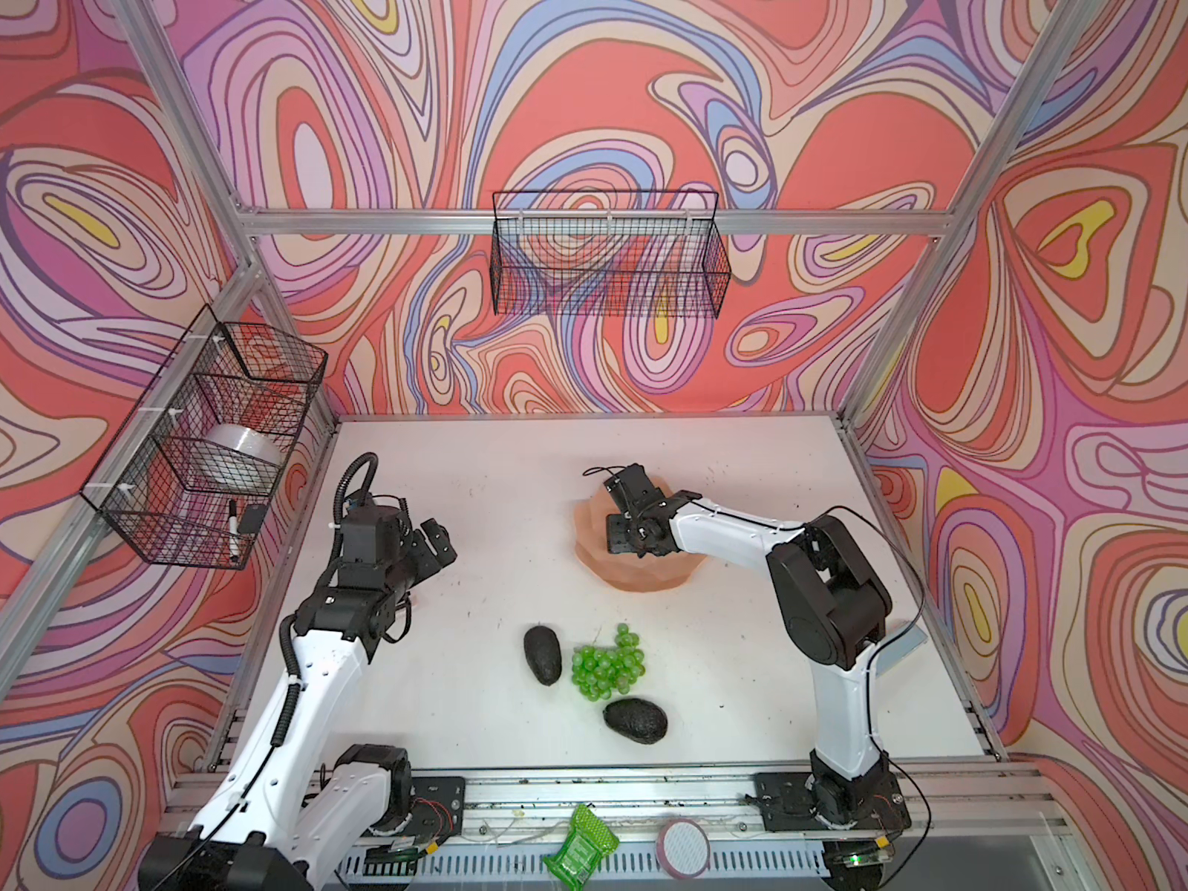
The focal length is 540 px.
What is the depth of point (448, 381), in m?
1.207
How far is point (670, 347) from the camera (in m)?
1.157
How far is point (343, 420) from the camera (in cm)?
125.9
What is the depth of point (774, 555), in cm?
55.3
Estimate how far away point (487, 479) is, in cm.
112.9
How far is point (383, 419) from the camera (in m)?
1.269
